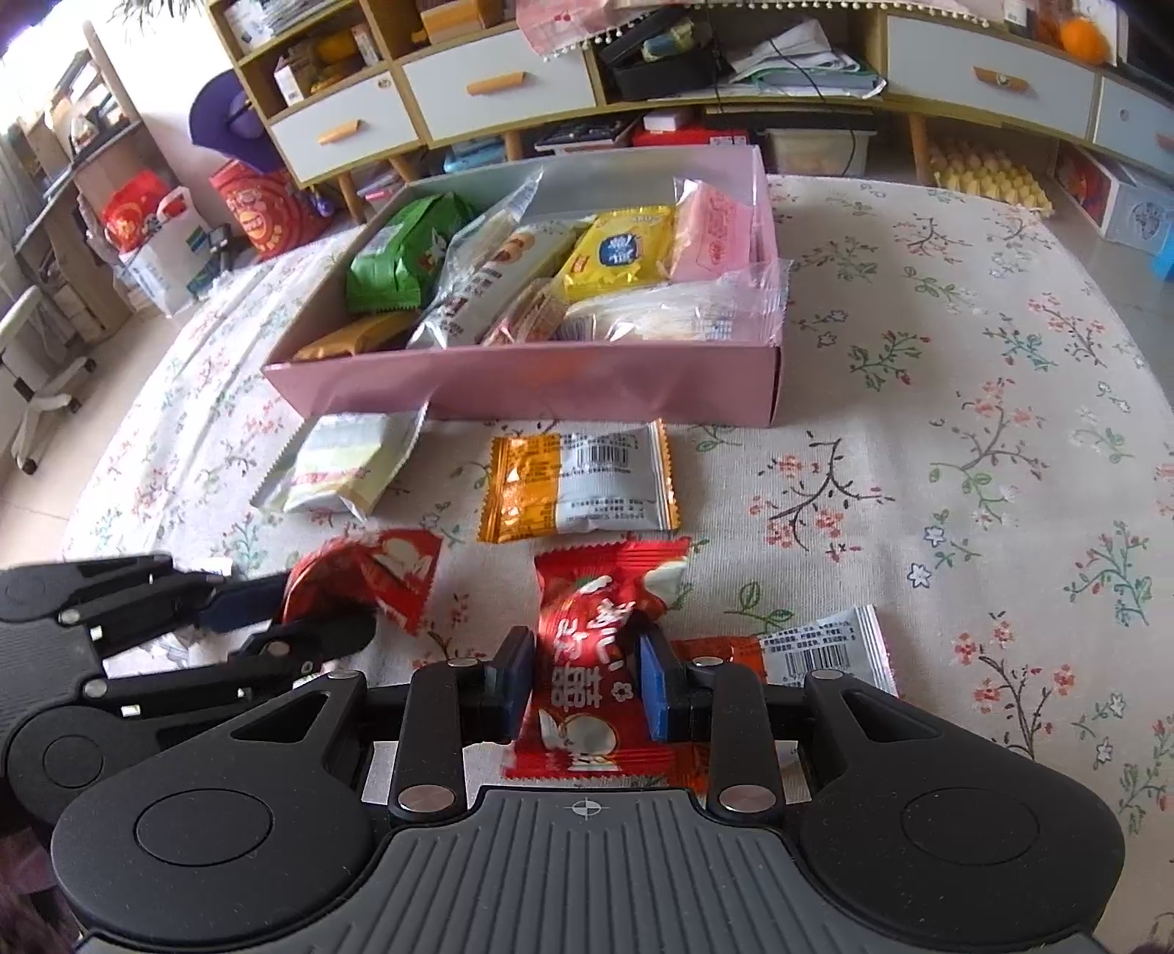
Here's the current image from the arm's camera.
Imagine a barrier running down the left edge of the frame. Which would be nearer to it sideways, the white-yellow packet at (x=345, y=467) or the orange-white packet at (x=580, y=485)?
the white-yellow packet
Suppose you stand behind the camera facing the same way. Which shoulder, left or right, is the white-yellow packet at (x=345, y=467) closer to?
left
